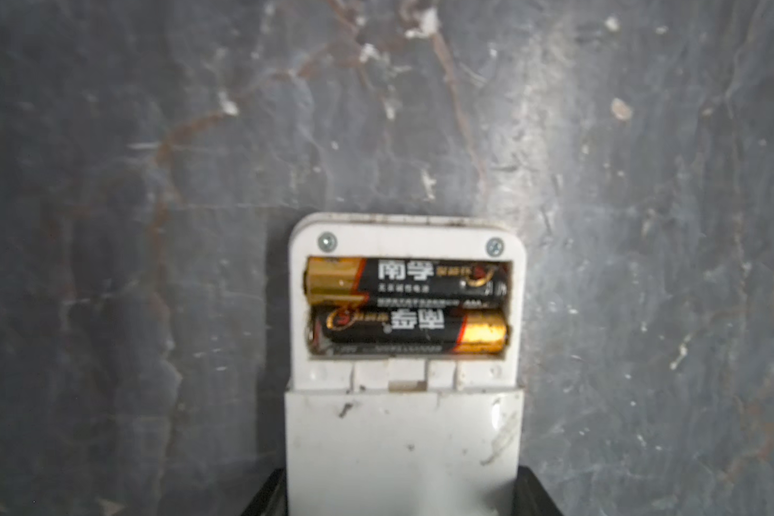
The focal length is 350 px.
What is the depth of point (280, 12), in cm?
7.5
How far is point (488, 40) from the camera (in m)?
0.084
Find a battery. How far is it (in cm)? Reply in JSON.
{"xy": [350, 332], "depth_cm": 7.6}
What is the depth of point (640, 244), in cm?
10.3
